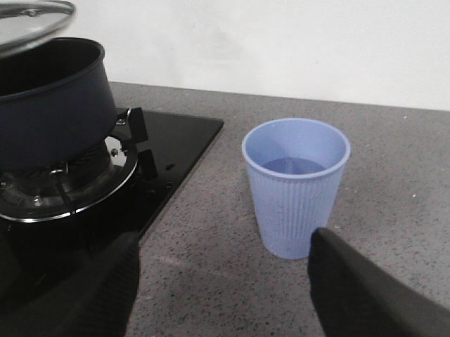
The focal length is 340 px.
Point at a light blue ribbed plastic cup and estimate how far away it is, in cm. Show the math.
Position in the image: (306, 151)
Edge pixels: (264, 244), (306, 119)
Size in pixels = sqrt((306 - 264)^2 + (244 - 119)^2) = 132 px
Physical size: about 11.9 cm
Depth = focal length * physical size / size in pixels = 340 * 11.9 / 132 = 30.7 cm
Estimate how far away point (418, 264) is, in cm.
29.7
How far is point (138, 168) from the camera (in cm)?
43.3
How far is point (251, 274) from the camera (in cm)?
30.3
